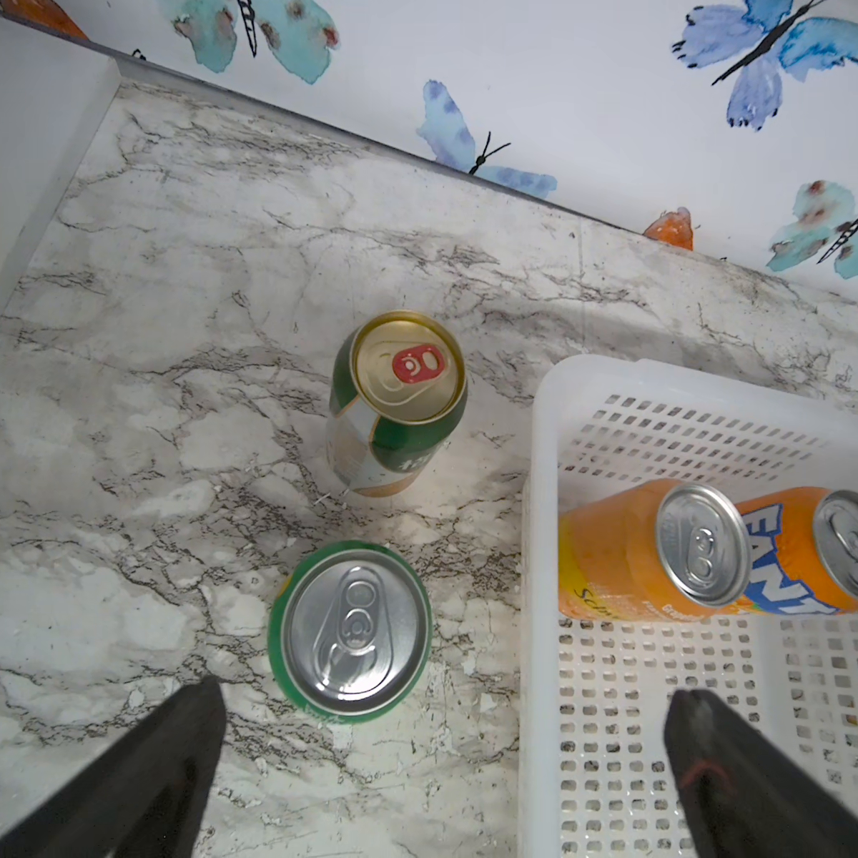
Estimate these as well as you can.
<question>Suppose the photo fades out column by column, beginning on the left. Is the basket at [834, 686] gone before the middle of the picture?</question>
<answer>no</answer>
<question>During a right-to-left gripper sweep in the camera's view, is the orange can at [653, 546] reached after or before the gripper's present spot?</question>
<answer>before</answer>
<question>Sweeping the bright green can at [353, 609] closer to the orange can at [653, 546]: fingers go on which side of the bright green can at [353, 609], right or left, in the camera view?</question>
<answer>left</answer>
